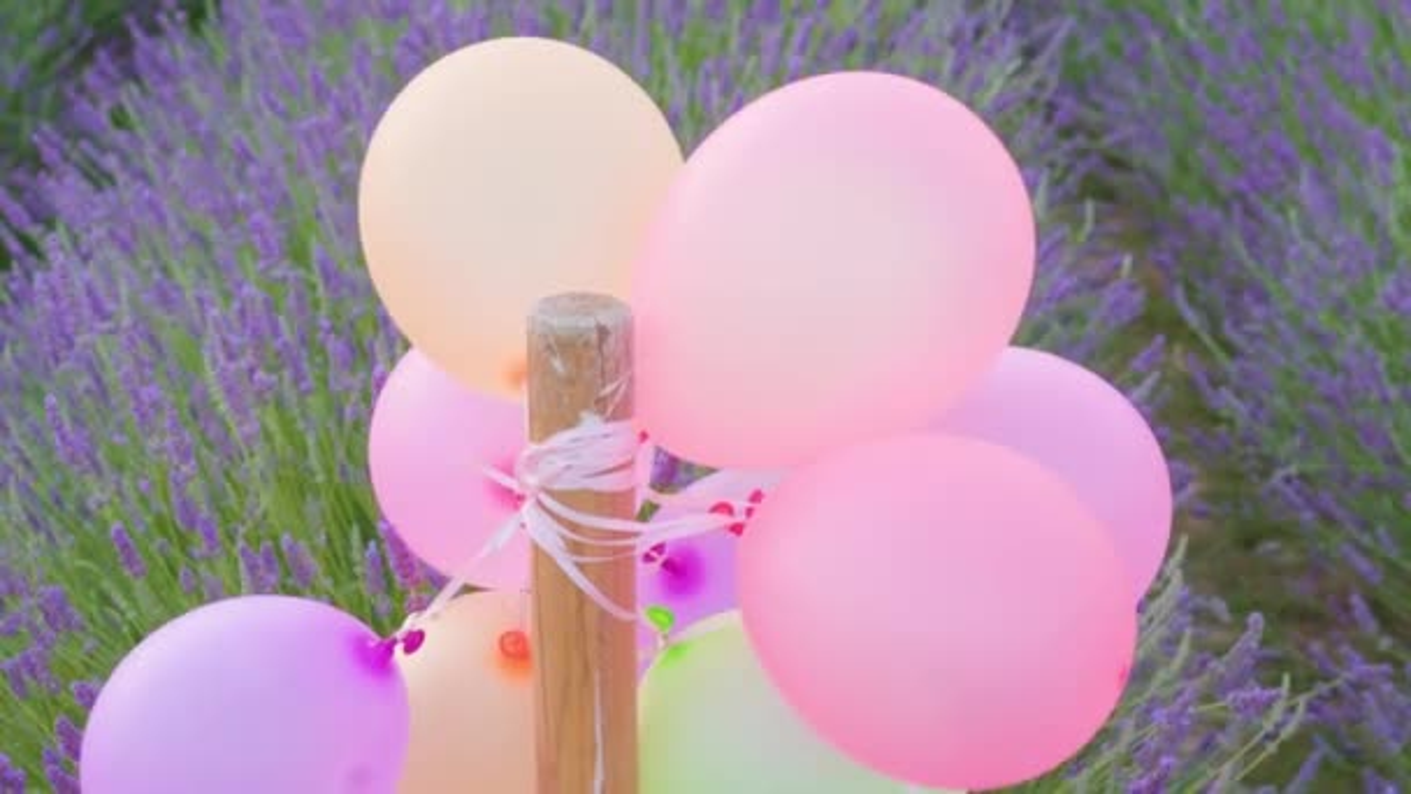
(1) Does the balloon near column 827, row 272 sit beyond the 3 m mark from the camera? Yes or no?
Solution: No.
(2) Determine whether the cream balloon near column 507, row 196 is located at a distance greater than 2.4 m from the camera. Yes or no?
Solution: No.
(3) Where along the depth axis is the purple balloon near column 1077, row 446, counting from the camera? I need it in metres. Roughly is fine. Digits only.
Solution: 1.6
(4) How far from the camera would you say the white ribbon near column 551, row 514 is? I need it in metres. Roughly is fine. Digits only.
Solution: 1.5
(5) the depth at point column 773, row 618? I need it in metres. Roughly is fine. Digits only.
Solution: 1.5
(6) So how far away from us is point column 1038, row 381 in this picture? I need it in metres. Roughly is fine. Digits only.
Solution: 1.6
